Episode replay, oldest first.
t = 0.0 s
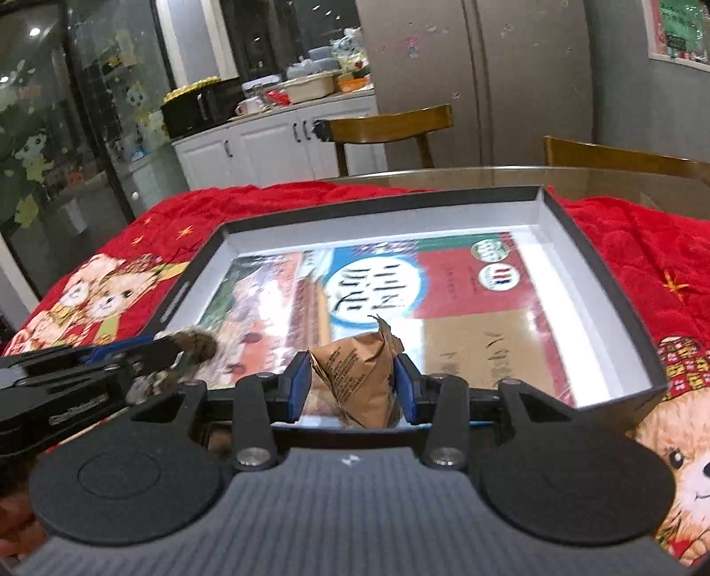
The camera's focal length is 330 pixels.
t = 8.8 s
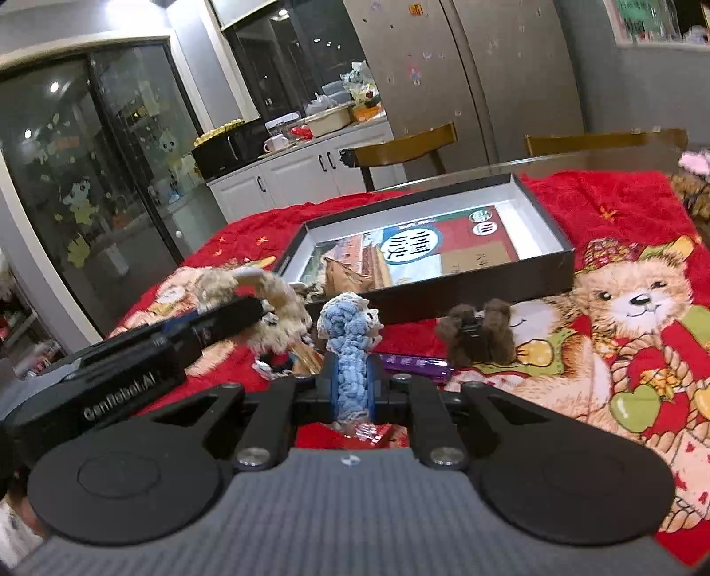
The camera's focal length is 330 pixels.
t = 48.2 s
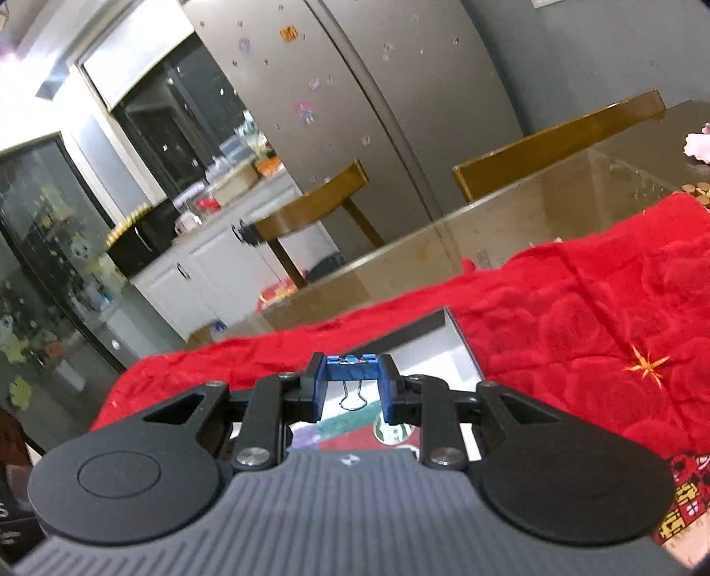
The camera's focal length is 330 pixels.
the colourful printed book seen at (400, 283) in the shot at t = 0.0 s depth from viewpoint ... 24.9 centimetres
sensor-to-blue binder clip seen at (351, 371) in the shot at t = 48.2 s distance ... 13.2 centimetres
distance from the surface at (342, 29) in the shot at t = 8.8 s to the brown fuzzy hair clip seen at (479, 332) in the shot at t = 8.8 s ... 235.5 centimetres
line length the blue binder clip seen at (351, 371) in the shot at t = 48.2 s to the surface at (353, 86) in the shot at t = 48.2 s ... 118.4 centimetres
